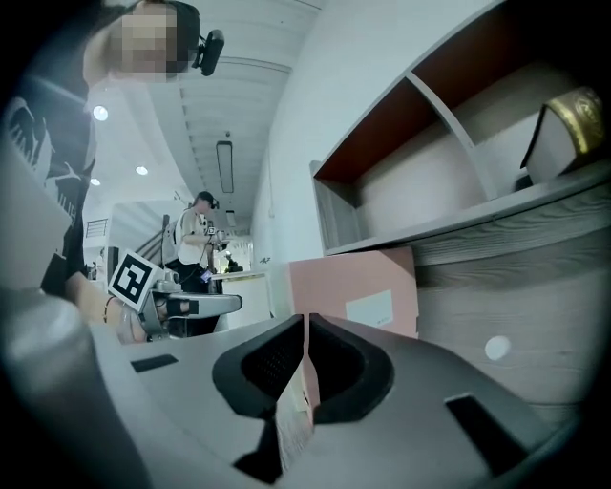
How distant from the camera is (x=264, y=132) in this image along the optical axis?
5.463 feet

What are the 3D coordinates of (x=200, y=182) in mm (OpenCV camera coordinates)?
(-1953, -1151, 2219)

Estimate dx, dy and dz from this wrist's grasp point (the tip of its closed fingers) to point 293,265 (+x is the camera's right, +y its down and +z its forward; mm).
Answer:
(-7, -29, 59)

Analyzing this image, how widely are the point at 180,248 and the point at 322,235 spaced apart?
4.171 ft

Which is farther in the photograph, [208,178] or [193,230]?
[208,178]

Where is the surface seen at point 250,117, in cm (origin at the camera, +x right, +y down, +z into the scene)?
(-69.0, -158.4, 139.3)

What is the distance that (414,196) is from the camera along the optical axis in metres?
0.251

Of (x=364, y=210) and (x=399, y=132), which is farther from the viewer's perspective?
(x=364, y=210)

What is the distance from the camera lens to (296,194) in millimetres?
846

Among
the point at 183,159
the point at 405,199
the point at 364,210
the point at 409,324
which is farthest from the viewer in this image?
the point at 183,159

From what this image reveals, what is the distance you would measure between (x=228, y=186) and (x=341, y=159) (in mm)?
2457

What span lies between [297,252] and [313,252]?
0.684 ft

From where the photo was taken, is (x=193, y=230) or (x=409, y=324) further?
(x=193, y=230)

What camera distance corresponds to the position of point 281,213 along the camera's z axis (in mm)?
1177

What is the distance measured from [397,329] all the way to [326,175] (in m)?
0.376

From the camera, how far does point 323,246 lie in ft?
1.118

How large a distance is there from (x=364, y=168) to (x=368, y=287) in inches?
12.31

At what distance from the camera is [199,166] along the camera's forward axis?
6.208ft

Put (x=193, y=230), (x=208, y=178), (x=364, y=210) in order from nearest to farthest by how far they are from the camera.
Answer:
(x=364, y=210) < (x=193, y=230) < (x=208, y=178)

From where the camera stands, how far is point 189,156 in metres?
1.581

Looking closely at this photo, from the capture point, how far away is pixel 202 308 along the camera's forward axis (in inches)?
5.93

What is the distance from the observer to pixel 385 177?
1.015ft

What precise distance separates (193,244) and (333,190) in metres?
1.235

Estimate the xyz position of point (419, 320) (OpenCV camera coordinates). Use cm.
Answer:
(24.5, 16.4, 24.2)

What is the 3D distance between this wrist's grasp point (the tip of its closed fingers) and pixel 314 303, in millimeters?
55

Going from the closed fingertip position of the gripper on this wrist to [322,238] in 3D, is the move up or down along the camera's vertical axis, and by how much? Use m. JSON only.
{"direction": "up", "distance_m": 0.068}

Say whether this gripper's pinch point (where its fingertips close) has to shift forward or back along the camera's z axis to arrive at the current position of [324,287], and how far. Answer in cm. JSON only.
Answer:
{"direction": "forward", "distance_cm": 5.6}
